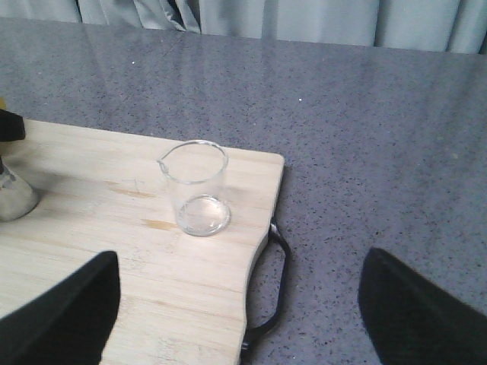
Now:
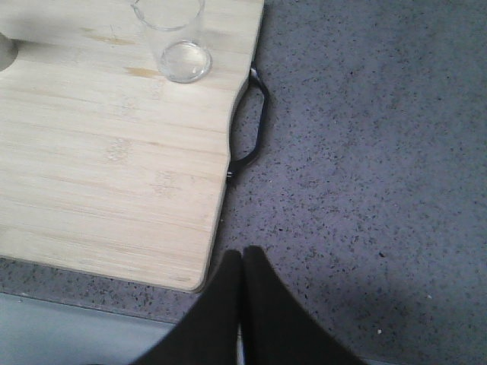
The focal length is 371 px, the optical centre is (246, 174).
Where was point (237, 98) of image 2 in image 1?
[256, 254]
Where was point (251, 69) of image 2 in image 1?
[271, 224]
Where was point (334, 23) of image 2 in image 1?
[353, 185]
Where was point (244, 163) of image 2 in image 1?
[262, 332]
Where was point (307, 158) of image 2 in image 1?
[337, 329]
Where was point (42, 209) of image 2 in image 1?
out of view
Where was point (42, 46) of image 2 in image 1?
[64, 197]
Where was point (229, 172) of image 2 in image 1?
[244, 343]
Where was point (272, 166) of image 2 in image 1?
[296, 337]
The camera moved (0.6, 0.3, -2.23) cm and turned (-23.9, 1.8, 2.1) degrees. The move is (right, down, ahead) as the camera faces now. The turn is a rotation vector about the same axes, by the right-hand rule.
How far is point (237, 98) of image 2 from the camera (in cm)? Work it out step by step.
Match in image 1: (256, 254)
Lens distortion: small
With the camera's turn undone = (256, 254) rotated by (23.9, -1.8, -2.1) degrees = (244, 97)
Shift in x = 244 - 237 = 7 px, too small to triangulate
Depth by eye: about 31.0 cm
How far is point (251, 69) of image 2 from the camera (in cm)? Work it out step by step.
Match in image 1: (271, 224)
Lens distortion: small
With the camera's turn undone = (271, 224) rotated by (23.9, -1.8, -2.1) degrees = (259, 65)
Shift in x = 259 - 251 = 8 px, too small to triangulate
Depth by eye: about 32.1 cm
